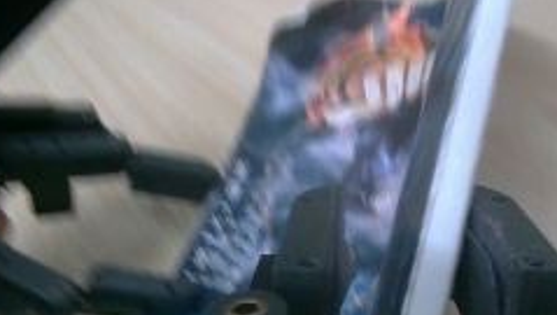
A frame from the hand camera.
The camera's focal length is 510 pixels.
Prompt: Which object, the surface at (166, 246) or the surface at (180, 117), has more distance to the camera?
Response: My answer is the surface at (180, 117).

Prompt: For this image, determine the depth of the surface at (551, 89). Round it.
Response: Depth: 0.18 m.

Prompt: Along the viewing direction, how far away is the surface at (355, 26)? Round it.
Response: Somewhere near 0.24 m.

Prompt: How far from the surface at (551, 89) is the surface at (66, 33)? Round it.
Response: My estimate is 0.39 m.

Prompt: Judging by depth only, is the surface at (189, 68) nearer to the viewer than the surface at (513, 257)? Reply YES or NO.
Response: NO

Prompt: Tell me how far into the scene the surface at (66, 33) sits, measured from the camera. Round it.
Response: Depth: 0.45 m.

Prompt: I'm wondering how far the surface at (166, 246) is from the surface at (180, 117). Round it.
Response: 0.08 m

